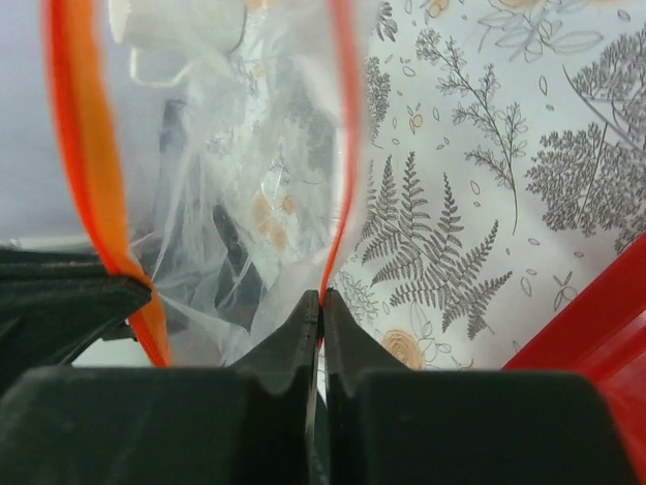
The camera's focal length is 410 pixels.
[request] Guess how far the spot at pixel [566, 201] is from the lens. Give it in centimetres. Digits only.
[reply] 18.7
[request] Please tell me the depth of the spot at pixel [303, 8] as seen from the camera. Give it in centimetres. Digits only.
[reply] 33.8
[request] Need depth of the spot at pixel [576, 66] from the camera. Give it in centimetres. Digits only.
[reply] 17.9
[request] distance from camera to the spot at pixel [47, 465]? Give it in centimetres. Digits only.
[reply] 3.0
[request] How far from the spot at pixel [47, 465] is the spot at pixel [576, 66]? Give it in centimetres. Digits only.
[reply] 22.2
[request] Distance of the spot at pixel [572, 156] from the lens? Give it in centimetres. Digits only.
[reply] 18.4
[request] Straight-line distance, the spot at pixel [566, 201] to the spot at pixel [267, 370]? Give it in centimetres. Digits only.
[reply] 17.2
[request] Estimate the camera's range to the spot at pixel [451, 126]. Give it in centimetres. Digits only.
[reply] 23.3
